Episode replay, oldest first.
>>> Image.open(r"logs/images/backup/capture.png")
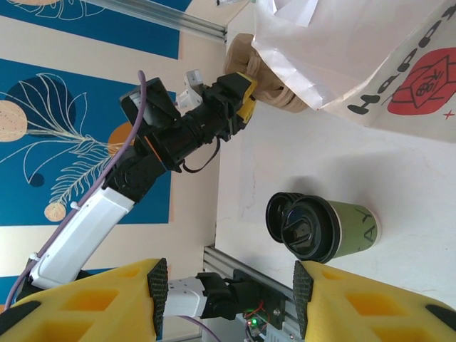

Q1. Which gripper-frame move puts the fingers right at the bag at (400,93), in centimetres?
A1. 10.2 cm to the right, 3.9 cm up, 10.2 cm forward

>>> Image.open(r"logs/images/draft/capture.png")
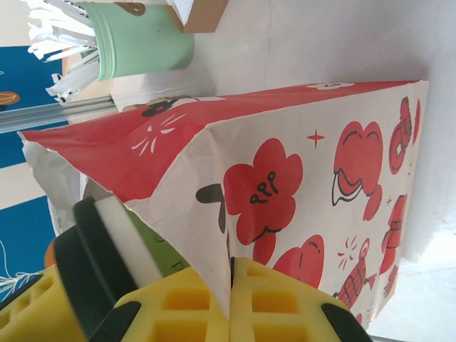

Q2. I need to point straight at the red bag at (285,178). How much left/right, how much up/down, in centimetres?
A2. 2.2 cm to the right, 1.8 cm up

